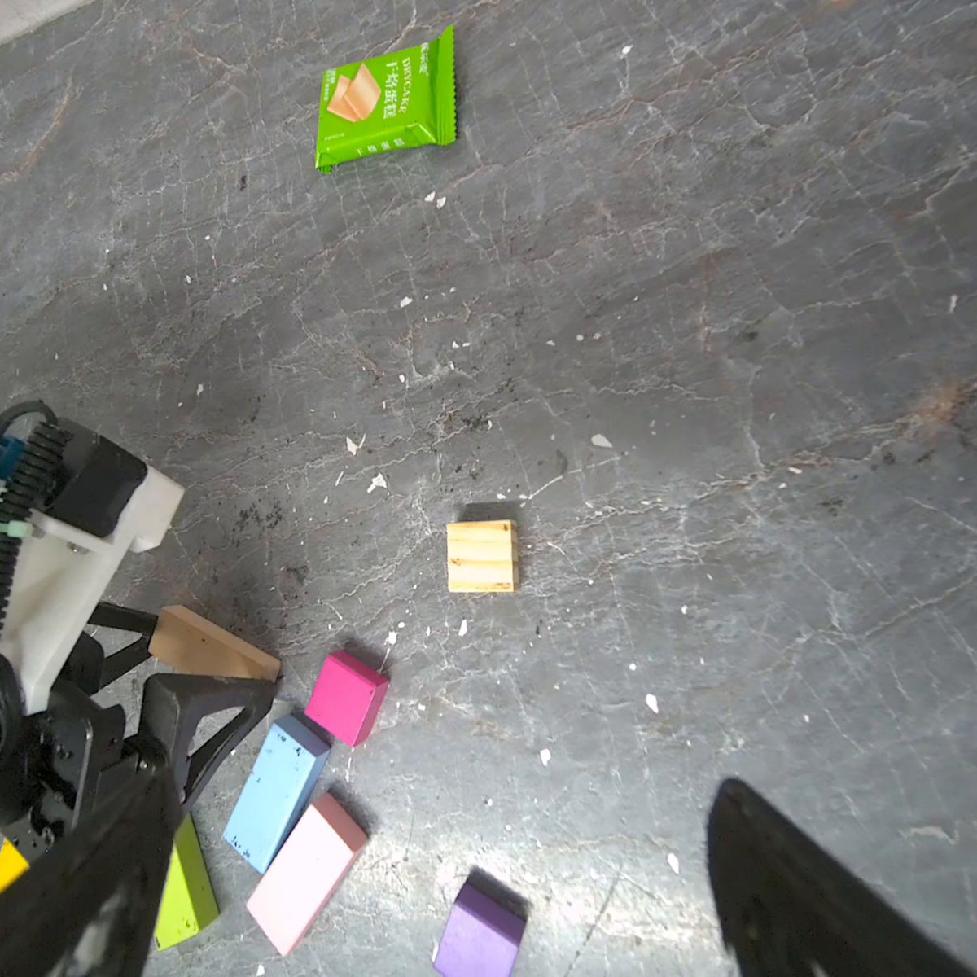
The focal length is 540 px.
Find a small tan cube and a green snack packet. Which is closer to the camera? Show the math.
Small tan cube: pixel (482, 555), depth ≈ 24.1 cm
Green snack packet: pixel (387, 102), depth ≈ 28.6 cm
Compare the depths: 24.1 < 28.6
Answer: small tan cube
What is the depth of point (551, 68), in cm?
27.2
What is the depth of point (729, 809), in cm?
8.8
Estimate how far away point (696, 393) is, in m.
0.232
